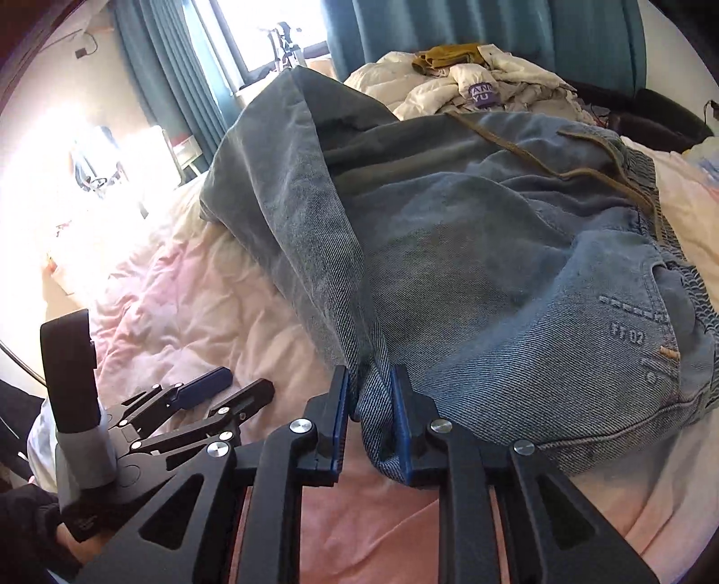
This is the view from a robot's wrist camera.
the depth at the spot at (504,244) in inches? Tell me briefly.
Its depth is about 7.0 inches.
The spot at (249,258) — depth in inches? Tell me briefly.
About 11.6 inches from the camera.
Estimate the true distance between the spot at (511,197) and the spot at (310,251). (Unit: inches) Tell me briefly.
I'd say 6.5 inches.
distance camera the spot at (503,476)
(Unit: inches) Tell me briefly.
Roughly 2.4 inches.
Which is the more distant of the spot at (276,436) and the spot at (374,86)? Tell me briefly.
It would be the spot at (374,86).
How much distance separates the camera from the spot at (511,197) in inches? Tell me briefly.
I'd estimate 7.6 inches.
